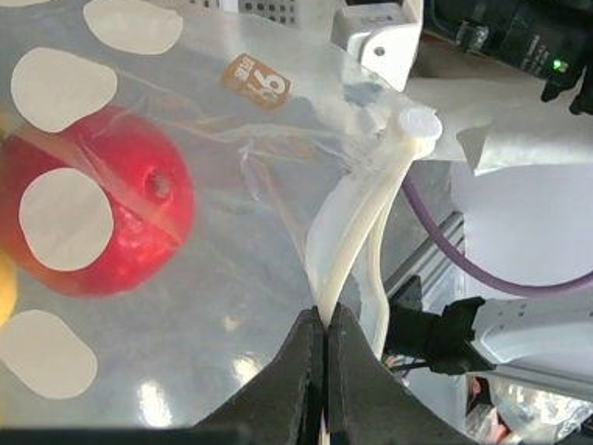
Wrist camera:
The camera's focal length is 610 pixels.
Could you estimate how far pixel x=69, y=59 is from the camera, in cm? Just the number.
20.0

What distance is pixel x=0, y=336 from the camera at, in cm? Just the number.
18.4

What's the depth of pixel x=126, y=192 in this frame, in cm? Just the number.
18.6

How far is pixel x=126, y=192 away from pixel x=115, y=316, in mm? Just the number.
37

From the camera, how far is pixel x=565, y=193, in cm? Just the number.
91.7

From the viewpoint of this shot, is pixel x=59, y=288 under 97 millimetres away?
no

